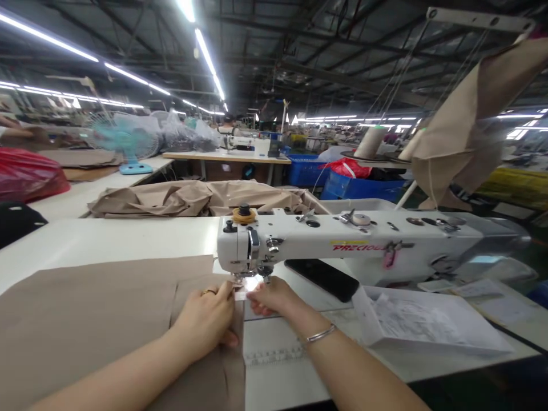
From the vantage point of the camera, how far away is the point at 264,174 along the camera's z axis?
2132 millimetres

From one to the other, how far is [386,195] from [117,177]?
200.4cm

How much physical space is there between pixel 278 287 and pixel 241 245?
0.462 feet

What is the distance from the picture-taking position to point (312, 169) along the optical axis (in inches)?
75.48

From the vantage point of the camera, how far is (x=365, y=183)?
1.55m

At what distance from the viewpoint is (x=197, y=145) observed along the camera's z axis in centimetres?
170.9

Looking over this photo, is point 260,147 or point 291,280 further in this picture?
point 260,147

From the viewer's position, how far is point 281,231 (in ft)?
0.86

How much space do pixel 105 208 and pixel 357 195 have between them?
1.67m

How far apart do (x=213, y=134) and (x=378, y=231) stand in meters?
1.86

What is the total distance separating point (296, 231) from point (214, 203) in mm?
521

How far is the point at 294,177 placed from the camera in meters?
1.96

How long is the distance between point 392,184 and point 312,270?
4.275ft

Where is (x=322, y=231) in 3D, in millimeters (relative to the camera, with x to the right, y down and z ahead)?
(73, 53, 274)

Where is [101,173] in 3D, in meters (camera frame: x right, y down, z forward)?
(-1.074, -0.265, 1.057)

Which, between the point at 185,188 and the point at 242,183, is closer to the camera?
the point at 185,188

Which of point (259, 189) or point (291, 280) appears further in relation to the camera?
point (259, 189)

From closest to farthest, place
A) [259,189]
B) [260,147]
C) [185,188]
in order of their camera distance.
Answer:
[185,188], [259,189], [260,147]

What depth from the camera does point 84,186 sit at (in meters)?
0.85

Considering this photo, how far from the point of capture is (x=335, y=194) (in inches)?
65.27

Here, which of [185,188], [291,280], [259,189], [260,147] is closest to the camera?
[291,280]

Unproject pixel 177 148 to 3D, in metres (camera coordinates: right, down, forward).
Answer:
(-0.880, -0.691, 1.576)

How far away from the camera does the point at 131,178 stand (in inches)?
40.09
